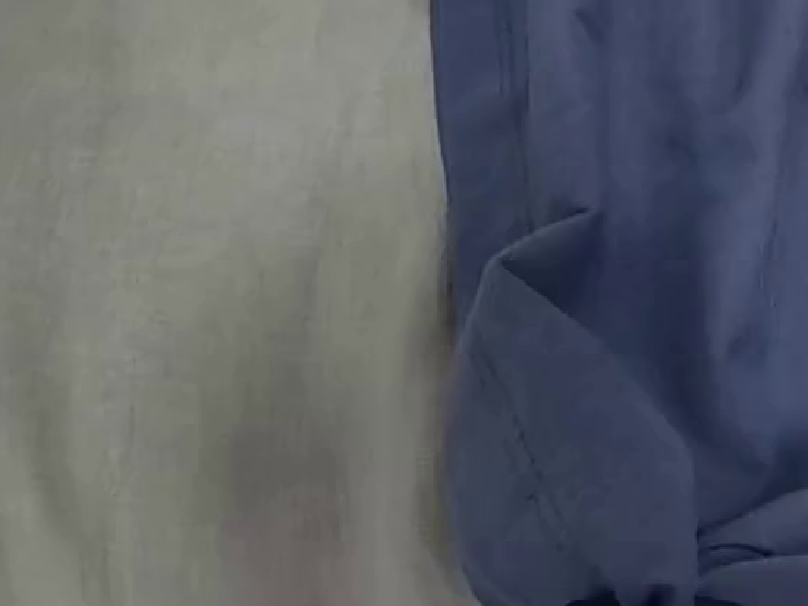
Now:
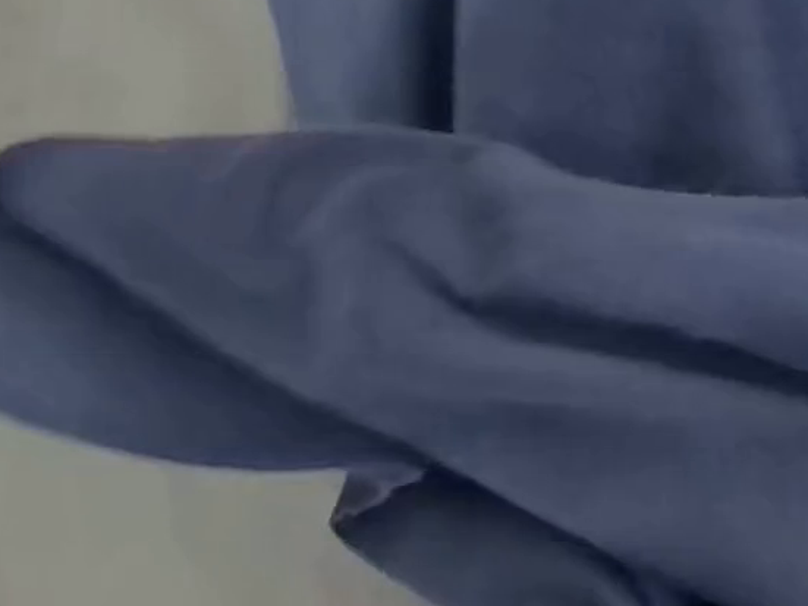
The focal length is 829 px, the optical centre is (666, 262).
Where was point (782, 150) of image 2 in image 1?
out of view
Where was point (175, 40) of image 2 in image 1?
out of view
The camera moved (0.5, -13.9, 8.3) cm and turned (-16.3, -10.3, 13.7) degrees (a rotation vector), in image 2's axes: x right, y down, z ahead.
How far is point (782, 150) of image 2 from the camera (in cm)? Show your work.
Match in image 1: out of view, so can't triangulate
Depth ~ 12.2 cm
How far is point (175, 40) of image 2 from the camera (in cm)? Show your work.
Match in image 1: out of view, so can't triangulate
Depth ~ 14.2 cm
